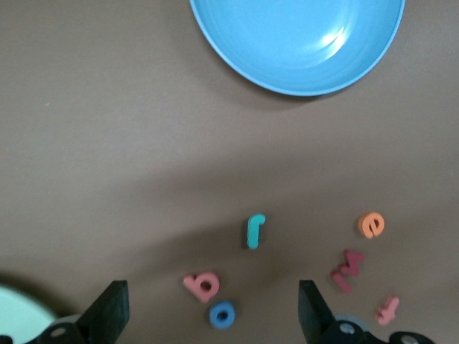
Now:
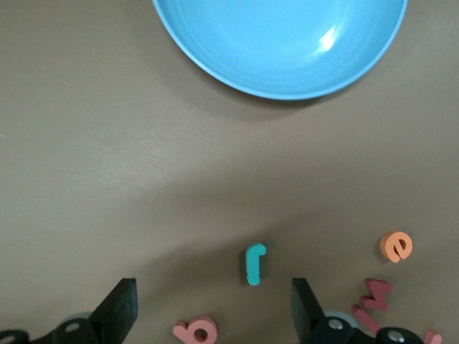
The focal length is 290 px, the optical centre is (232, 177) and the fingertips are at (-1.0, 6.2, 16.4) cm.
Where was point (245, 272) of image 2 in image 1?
[246, 237]
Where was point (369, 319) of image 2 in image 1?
[344, 282]
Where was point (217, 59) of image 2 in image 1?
[238, 54]
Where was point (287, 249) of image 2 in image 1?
[282, 220]
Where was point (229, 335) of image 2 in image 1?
[229, 288]
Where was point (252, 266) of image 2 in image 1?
[253, 232]
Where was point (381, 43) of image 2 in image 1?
[376, 54]
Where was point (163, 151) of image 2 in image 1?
[185, 129]
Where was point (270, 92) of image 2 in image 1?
[280, 87]
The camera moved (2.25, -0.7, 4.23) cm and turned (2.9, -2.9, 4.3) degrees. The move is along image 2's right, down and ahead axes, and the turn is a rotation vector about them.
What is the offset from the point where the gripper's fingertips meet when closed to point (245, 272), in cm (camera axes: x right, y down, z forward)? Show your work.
Match in image 1: (246, 237)
Lens distortion: small
Corrected for the turn = (246, 237) rotated by (-2.9, 2.9, -4.3) degrees = (266, 251)
Parallax in x = 266 - 245 = 21 px
Pixels from centre = 266 - 232 = 34 px
Depth = (focal length × move right - pixels from centre × move ahead) / parallax = (290 × 2.25 - 34 × 4.23) / 21 = (652.5 - 143.82) / 21 = 508.68 / 21 = 24.2 cm
Right of the camera = (x - centre x) × depth / focal length = (245 - 232) × 24.2 / 290 = 1.1 cm
Down from the camera = (y - centre y) × depth / focal length = (272 - 177) × 24.2 / 290 = 7.9 cm
Offset = (right, down, depth) - fingertips = (1.1, 7.9, 24.2) - (-1.0, 6.2, 16.4) = (2.1, 1.7, 7.8) cm
Between the fingers? no
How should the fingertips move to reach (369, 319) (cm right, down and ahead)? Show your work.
Match in image 1: (344, 282)
Lens distortion: small
Corrected for the turn = (344, 282) rotated by (-2.9, 2.9, -4.3) degrees = (372, 292)
Parallax in y = 292 - 319 = -27 px
Pixels from centre = 292 - 177 = 115 px
Depth = (focal length × move down - pixels from centre × move ahead) / parallax = (290 × (-0.7) - 115 × 4.23) / (-27) = (-203 - 486.45) / (-27) = -689.45 / (-27) = 25.5 cm
Right of the camera ≈ 12.2 cm
Down from the camera ≈ 12.6 cm
Offset = (right, down, depth) - fingertips = (12.2, 12.6, 25.5) - (-1.0, 6.2, 16.4) = (13.2, 6.4, 9.1) cm
Between the fingers? no
